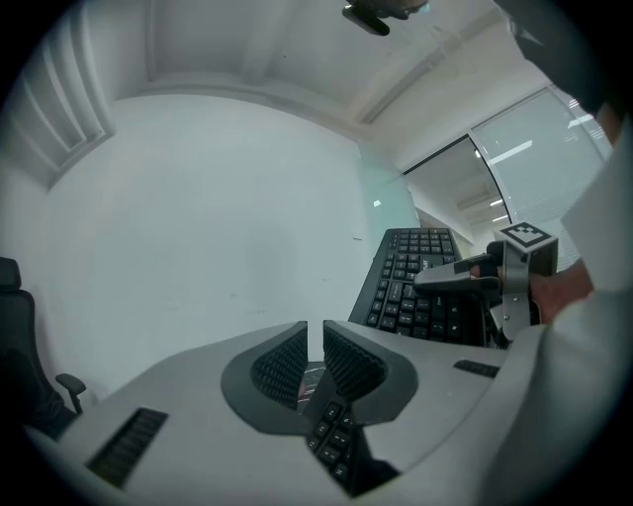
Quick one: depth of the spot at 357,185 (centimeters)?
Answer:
113.4 centimeters
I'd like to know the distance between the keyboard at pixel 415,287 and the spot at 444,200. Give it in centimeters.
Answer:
324.6 centimeters
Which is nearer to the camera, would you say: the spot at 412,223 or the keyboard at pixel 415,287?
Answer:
the keyboard at pixel 415,287
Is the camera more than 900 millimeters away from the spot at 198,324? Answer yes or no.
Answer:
no
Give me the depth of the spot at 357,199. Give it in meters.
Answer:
1.096 meters
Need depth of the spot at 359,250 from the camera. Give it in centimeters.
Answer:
99.5 centimeters
